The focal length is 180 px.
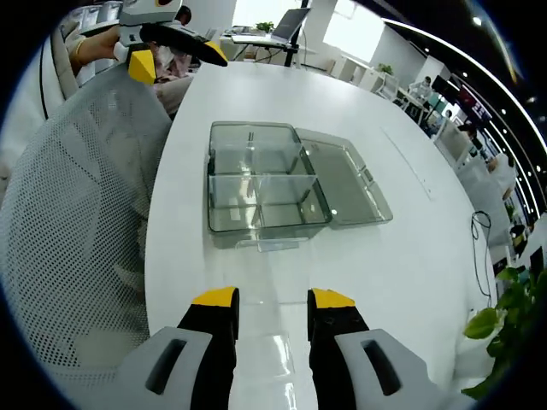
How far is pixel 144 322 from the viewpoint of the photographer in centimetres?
12.2

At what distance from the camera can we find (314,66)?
11.491 feet

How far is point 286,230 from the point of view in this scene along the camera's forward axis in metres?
0.158

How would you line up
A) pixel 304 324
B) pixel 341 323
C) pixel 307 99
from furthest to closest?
1. pixel 307 99
2. pixel 304 324
3. pixel 341 323

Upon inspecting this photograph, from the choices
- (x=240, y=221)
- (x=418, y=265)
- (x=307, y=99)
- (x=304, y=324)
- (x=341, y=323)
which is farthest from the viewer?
(x=307, y=99)

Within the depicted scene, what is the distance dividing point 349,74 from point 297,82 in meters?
4.311

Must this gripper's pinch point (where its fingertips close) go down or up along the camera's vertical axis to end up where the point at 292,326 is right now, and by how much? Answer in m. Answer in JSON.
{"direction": "down", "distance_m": 0.054}

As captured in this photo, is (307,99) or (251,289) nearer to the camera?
(251,289)

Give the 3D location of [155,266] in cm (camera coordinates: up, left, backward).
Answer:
(-6.0, 12.2, -14.9)

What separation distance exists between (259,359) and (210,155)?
0.218m

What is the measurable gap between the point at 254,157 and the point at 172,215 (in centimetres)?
12.1

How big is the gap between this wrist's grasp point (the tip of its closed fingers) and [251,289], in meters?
0.048

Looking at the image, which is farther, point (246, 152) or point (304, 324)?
point (246, 152)

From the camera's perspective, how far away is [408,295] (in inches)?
7.37

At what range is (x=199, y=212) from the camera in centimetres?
19.4

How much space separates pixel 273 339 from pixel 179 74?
127.7cm

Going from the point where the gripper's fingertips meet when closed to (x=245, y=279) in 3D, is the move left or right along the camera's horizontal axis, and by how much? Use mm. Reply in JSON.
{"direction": "left", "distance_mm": 32}

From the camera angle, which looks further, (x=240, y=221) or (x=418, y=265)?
(x=418, y=265)

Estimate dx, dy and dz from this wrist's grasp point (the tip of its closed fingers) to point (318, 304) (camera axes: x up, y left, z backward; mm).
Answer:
(11, -19, 41)

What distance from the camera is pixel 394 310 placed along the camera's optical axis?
173mm

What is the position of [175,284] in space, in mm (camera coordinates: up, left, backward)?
(-74, 96, -147)

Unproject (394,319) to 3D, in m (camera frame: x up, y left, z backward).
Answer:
(-0.147, -0.159, -0.166)

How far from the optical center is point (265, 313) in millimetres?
153

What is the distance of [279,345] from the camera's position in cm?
13.7

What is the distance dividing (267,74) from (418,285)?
2.342ft

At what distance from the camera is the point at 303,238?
202 mm

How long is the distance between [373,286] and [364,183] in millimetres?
147
